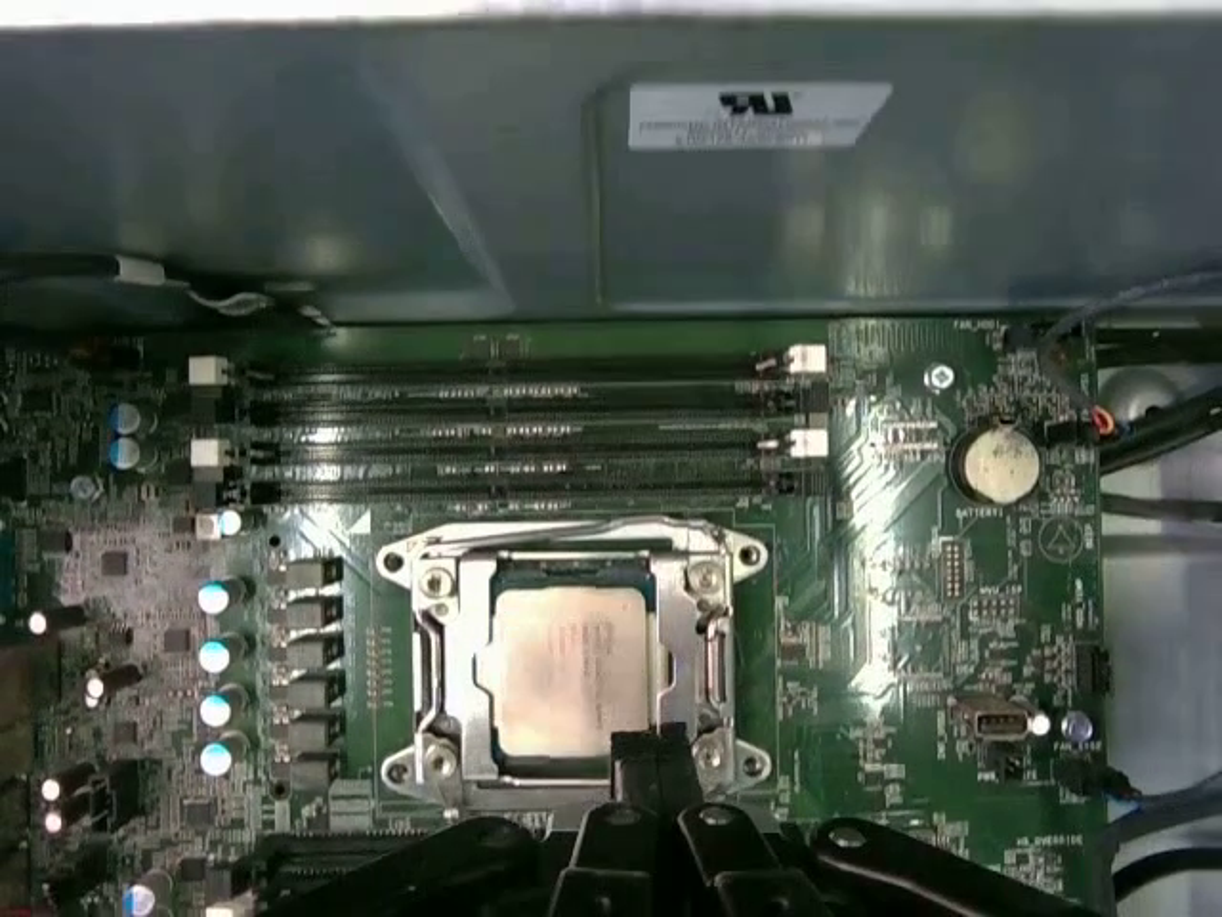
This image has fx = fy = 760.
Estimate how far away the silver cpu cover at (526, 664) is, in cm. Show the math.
True span ≈ 8.2 cm
Edges: (415, 667), (732, 661)
Apparent span = √((732 - 415)² + (667 - 661)²) = 317 px
Distance = focal length × true span / apparent span = 760 × 8.2 / 317 = 19.7 cm
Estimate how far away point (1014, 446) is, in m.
0.197
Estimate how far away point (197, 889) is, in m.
0.198
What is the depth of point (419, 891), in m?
0.093
